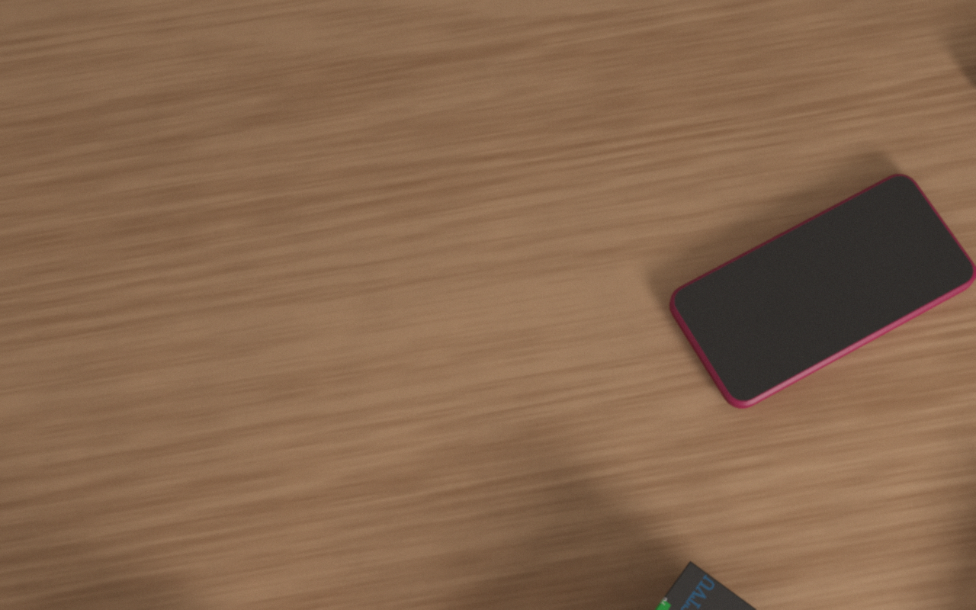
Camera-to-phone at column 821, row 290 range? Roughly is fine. Around 0.72 meters
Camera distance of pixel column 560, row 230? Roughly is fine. Around 0.75 meters
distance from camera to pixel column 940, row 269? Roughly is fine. Around 0.72 meters
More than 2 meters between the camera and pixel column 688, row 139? No
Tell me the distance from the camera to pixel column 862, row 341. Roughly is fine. Around 0.71 meters
